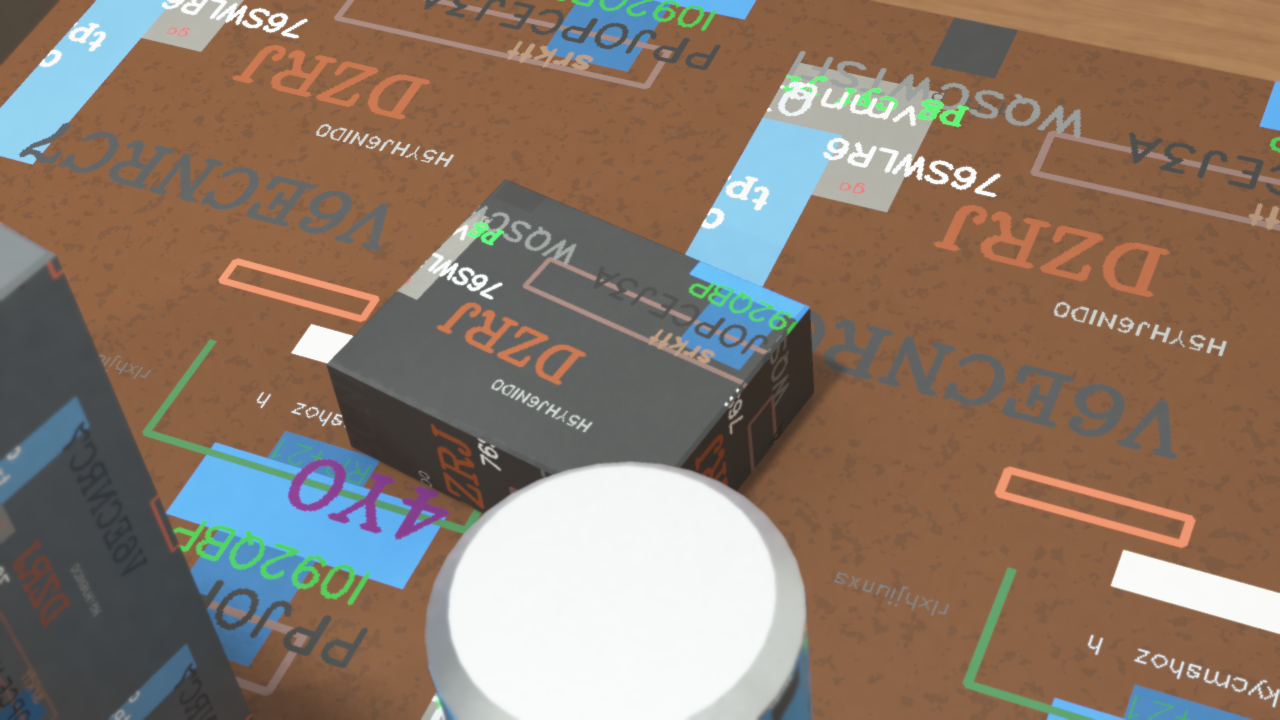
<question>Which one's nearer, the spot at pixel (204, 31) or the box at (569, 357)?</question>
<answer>box at (569, 357)</answer>
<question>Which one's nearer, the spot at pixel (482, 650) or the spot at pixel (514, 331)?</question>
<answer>spot at pixel (482, 650)</answer>
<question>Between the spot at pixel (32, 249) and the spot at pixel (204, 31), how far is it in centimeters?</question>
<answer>31.9</answer>
